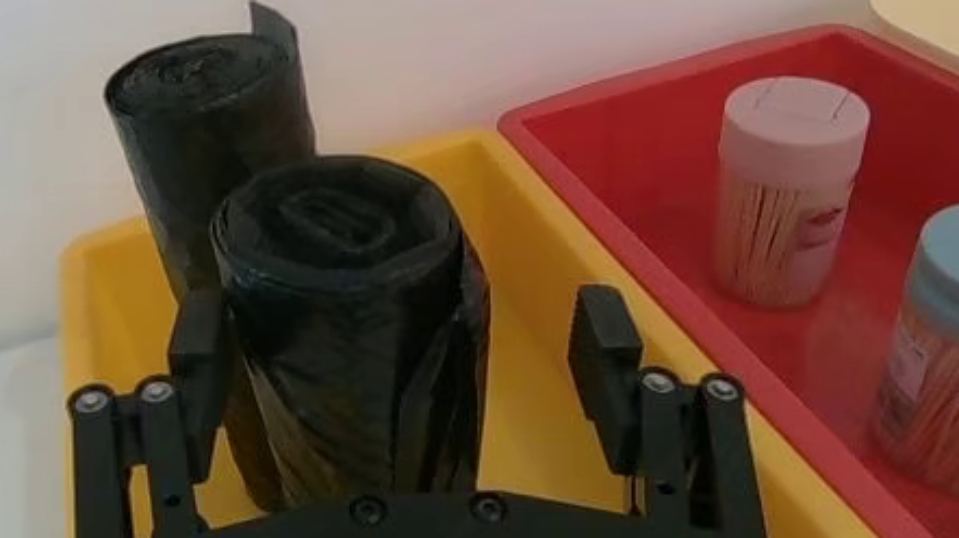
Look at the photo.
**Question:** which of the plain black roll near (x=354, y=278) and the pink-lidded jar near (x=793, y=137) does the camera see from farther away
**Answer:** pink-lidded jar

**Question:** 2 cm: is the pink-lidded jar near (x=793, y=137) wider than that? True or false?
**Answer:** True.

**Question:** Looking at this picture, how long is the pink-lidded jar near (x=793, y=137), in cm?
**Answer:** 9.6

**Question:** What's the camera's distance to the yellow bin near (x=541, y=254), in cm?
**Answer:** 32.6

